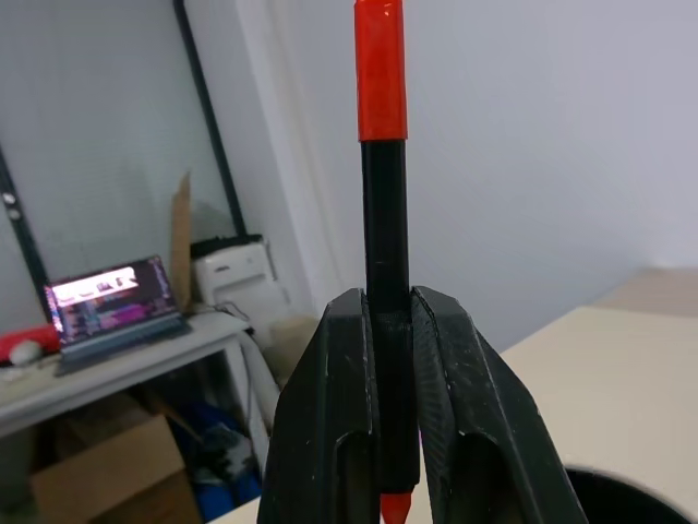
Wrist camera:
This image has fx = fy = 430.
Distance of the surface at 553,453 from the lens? Approx. 2.3 in
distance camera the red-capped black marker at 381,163 Approx. 3.4 in
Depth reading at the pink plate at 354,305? The camera can't see the pink plate from here.
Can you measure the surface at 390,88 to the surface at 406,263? Approx. 1.4 in
